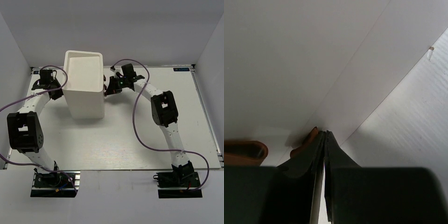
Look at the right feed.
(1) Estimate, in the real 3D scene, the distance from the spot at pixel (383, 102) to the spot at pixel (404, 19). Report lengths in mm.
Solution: 73
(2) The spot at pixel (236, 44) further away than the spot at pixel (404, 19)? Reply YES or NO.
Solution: NO.
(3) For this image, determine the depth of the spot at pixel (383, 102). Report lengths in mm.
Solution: 162
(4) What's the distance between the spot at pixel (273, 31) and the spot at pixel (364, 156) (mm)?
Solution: 140
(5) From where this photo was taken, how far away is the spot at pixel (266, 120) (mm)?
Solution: 102
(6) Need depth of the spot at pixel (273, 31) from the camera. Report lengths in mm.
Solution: 69
